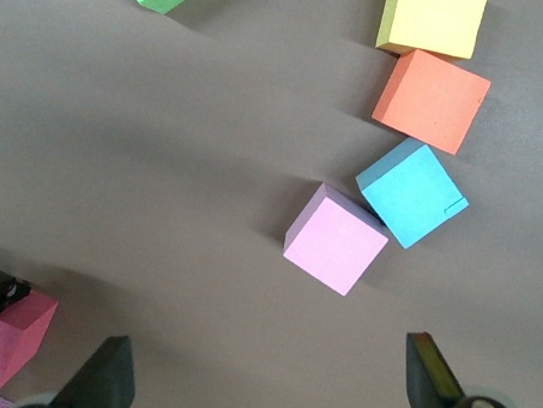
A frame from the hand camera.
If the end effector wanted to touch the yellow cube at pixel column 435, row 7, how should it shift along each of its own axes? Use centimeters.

The fingertips will meet the yellow cube at pixel column 435, row 7 after a gripper-frame move of 10.9 centimeters to the right, 15.7 centimeters up and 18.5 centimeters forward.

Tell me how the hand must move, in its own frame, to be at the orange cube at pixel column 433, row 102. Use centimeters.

The fingertips will meet the orange cube at pixel column 433, row 102 after a gripper-frame move of 11.0 centimeters to the right, 9.0 centimeters up and 19.0 centimeters forward.

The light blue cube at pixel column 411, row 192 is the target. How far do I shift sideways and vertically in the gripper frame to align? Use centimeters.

The gripper should go 9.8 centimeters to the right and 2.2 centimeters up.

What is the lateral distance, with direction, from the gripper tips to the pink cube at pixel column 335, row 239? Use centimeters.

It's 3.9 centimeters to the right.

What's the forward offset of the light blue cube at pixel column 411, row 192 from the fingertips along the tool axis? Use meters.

About 0.196 meters, forward only.

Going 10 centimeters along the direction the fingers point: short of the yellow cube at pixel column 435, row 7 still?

yep

